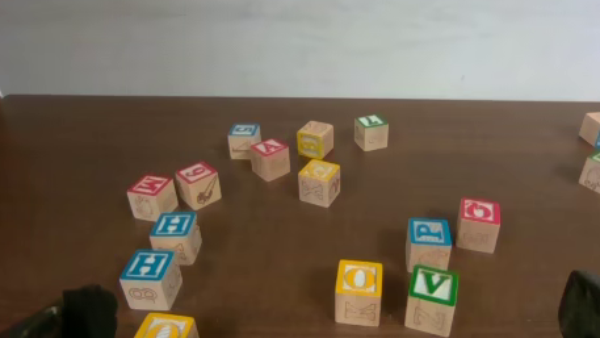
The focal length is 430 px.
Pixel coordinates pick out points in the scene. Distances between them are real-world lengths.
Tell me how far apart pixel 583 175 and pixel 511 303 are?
19.4cm

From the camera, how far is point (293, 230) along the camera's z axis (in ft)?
1.237

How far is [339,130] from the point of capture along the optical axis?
1.745 ft

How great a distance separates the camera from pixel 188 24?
0.593 metres

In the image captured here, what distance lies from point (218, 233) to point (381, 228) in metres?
0.142

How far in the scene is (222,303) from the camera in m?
0.313

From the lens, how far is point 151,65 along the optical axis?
633 millimetres

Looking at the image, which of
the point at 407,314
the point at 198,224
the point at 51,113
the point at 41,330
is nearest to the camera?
the point at 41,330

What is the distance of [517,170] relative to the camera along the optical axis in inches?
17.28

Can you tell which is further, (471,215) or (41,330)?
(471,215)

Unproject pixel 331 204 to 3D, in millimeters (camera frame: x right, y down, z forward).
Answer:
(30, 33, 406)

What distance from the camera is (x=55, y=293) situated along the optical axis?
33.0cm

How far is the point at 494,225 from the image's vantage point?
32.4cm

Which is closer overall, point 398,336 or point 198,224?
point 398,336

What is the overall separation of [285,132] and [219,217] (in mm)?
174

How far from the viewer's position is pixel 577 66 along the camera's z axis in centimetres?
55.4

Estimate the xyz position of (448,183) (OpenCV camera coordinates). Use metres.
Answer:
(0.151, 0.015, 0.426)

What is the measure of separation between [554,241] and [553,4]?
0.337 m

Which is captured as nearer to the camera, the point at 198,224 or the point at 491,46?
the point at 198,224

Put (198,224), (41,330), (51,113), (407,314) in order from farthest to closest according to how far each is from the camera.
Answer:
(51,113) > (198,224) > (407,314) > (41,330)

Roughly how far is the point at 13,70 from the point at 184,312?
57.0 centimetres

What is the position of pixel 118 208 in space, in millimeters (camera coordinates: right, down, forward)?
(-172, 37, 418)

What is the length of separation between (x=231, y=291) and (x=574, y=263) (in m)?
0.268
